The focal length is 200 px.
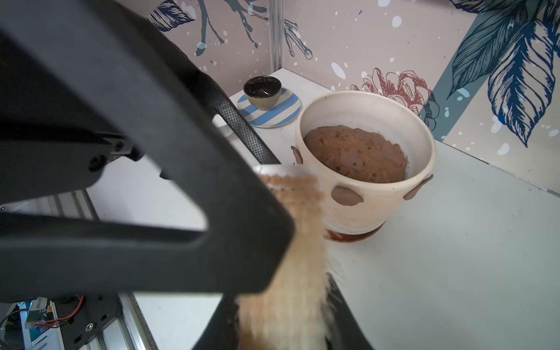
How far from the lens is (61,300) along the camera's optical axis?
31.0 centimetres

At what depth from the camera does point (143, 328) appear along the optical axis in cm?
30.5

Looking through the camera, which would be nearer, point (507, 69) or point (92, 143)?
point (92, 143)

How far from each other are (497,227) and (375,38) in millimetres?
506

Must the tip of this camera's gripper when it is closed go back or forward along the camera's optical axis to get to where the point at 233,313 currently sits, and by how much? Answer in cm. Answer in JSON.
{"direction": "back", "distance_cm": 2.6}

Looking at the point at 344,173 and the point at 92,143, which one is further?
the point at 344,173

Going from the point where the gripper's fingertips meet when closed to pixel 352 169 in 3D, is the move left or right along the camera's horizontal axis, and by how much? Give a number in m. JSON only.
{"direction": "right", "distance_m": 0.119}

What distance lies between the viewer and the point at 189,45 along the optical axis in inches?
22.19

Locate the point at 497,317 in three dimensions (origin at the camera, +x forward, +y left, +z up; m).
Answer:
(0.300, -0.332, -0.206)

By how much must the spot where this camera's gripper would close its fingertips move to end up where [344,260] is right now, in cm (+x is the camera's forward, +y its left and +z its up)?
(25.7, -11.4, -9.5)

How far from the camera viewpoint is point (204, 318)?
307mm

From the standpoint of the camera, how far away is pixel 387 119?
0.36 meters

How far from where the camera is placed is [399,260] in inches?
13.81

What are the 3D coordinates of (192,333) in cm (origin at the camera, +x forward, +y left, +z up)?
(29.6, 13.4, -22.6)

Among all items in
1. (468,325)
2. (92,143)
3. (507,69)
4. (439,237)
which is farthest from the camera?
(507,69)

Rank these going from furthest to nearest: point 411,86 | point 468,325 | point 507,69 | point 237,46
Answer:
point 237,46, point 411,86, point 507,69, point 468,325

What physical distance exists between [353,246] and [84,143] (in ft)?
1.26

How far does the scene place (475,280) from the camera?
0.33 meters

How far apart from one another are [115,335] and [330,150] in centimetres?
43.5

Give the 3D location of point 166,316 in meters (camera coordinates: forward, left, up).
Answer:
(0.310, 0.181, -0.211)

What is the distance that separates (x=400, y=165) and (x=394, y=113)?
85 mm

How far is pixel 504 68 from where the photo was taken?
1.376 feet

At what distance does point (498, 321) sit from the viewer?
297 mm

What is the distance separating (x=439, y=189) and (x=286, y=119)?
408 millimetres

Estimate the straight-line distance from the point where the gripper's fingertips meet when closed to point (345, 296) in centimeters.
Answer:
28.4

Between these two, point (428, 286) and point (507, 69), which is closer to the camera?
point (428, 286)

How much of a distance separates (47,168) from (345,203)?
26.5 cm
